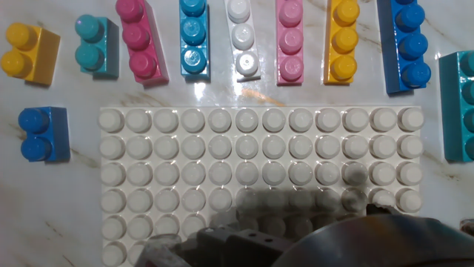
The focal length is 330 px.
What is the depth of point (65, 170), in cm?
43.0
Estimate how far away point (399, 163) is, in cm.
40.0
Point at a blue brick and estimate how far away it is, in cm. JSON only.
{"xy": [401, 12], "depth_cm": 37.6}
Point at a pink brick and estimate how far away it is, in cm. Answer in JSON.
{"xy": [141, 36], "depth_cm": 37.0}
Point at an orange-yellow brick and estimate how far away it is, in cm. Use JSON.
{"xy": [28, 62], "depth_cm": 38.2}
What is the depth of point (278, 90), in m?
0.43
